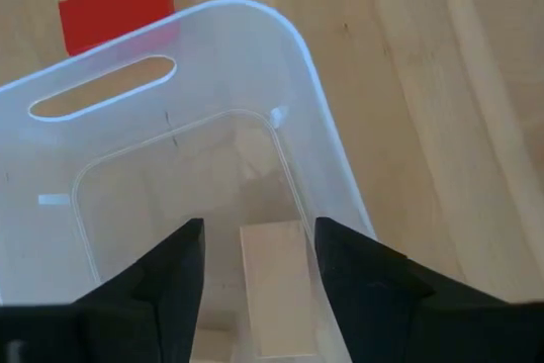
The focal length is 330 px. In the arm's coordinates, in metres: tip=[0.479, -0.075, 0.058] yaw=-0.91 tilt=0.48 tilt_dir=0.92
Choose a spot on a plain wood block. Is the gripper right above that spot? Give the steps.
Plain wood block: at (277, 282)
Spot straight below the gripper: (264, 228)
Gap right in the image ≈ 0.006 m
Gap up in the image ≈ -0.025 m
Image right, in the arm's axes = (cos(yaw), sin(yaw)) = (cos(-0.91), sin(-0.91)) = (0.614, -0.790)
Image up, in the arm's axes = (-sin(yaw), cos(yaw)) = (0.790, 0.614)
Move = gap right × image right + gap up × image up = 0.006 × (0.614, -0.790) + (-0.025) × (0.790, 0.614) = (-0.016, -0.020) m
Goal = tip + move = (0.479, -0.075) + (-0.016, -0.020) = (0.463, -0.095) m
Length of the move = √((-0.016)² + (-0.020)²) = 0.026 m
Lined up (within 0.02 m)? 0.026 ≥ 0.02, so no
